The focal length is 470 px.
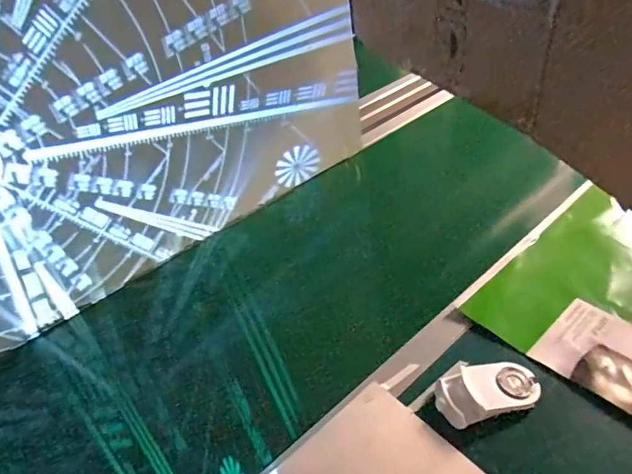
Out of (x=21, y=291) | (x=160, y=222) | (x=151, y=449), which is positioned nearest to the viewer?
(x=151, y=449)

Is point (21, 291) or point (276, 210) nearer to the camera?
point (21, 291)

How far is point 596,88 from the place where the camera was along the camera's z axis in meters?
0.458

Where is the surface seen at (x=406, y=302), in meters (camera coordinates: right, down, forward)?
(0.202, 0.146, 1.046)

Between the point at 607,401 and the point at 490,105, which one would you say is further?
the point at 490,105

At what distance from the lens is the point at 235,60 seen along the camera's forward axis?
2.450ft

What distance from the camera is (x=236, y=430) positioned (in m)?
0.542

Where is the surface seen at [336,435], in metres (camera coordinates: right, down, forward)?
(0.022, 0.216, 0.514)

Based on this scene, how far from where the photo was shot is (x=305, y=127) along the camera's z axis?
95.3 cm

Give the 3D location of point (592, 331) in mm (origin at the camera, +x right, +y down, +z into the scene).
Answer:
(340, 116, 573)

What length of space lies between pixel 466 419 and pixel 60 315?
1.962 ft

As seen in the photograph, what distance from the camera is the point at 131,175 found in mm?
719

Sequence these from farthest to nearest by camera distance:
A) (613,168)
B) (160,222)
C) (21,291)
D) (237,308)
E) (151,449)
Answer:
(237,308) > (160,222) > (21,291) > (151,449) > (613,168)

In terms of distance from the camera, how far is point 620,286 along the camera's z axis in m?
0.631

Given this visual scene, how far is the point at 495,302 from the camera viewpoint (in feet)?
2.146

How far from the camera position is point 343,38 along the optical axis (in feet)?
2.812

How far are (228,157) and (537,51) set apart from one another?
1.633ft

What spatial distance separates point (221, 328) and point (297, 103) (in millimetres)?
445

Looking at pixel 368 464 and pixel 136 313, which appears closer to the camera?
pixel 368 464

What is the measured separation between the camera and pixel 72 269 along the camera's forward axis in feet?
2.342

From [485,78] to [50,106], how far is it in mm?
554

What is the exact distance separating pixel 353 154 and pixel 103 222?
50.4 cm

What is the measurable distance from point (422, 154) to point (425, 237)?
179mm
